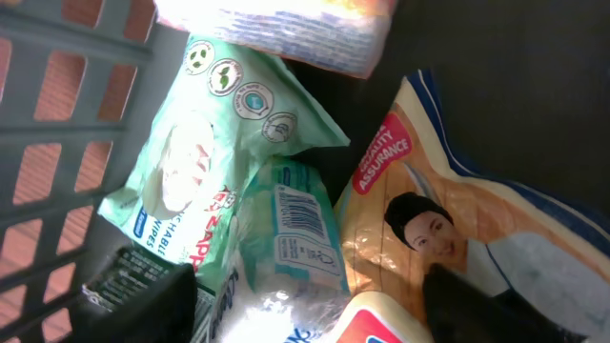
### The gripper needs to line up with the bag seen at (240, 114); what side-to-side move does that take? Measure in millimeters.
left 23 mm

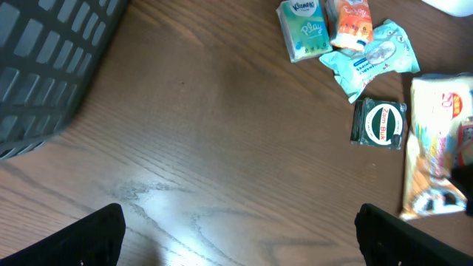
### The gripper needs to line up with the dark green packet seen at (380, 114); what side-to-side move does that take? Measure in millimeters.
right 192 mm

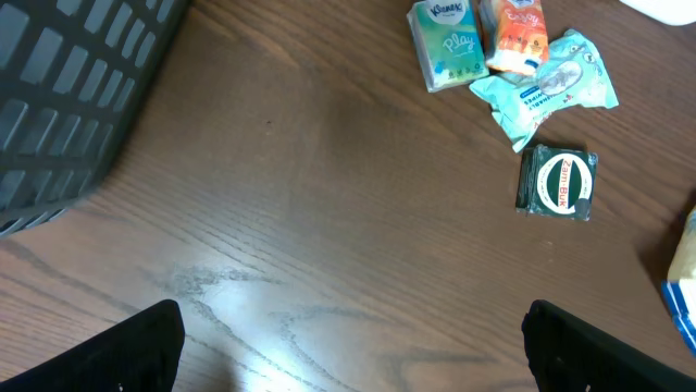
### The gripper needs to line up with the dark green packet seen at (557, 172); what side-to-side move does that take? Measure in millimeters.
right 190 mm

